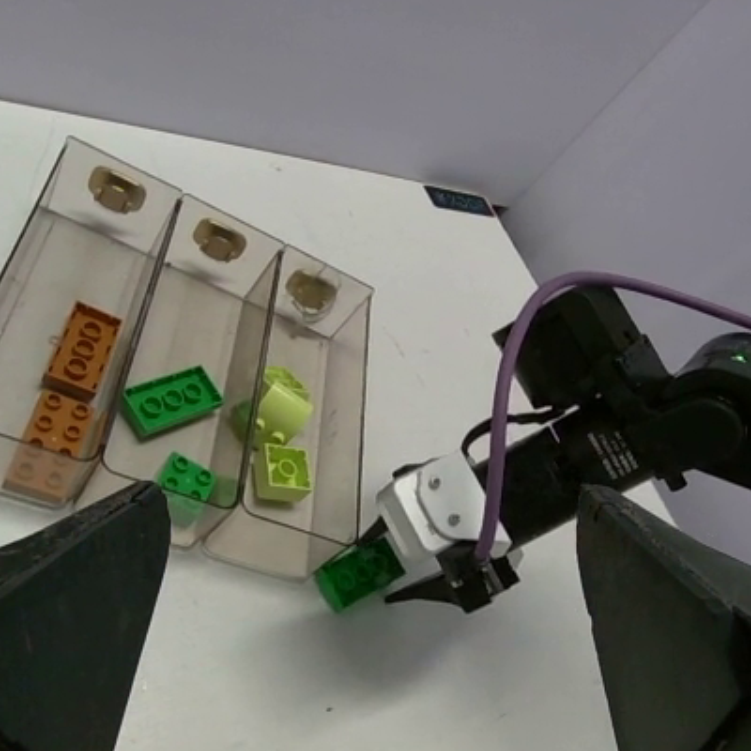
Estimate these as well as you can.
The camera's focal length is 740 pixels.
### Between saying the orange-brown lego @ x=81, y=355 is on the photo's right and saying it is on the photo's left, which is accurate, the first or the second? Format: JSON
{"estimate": "the second"}

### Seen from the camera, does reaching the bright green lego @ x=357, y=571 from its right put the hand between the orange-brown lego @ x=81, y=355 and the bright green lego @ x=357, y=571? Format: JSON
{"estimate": "no"}

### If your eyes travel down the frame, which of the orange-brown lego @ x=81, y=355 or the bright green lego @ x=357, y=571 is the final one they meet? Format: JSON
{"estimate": "the bright green lego"}

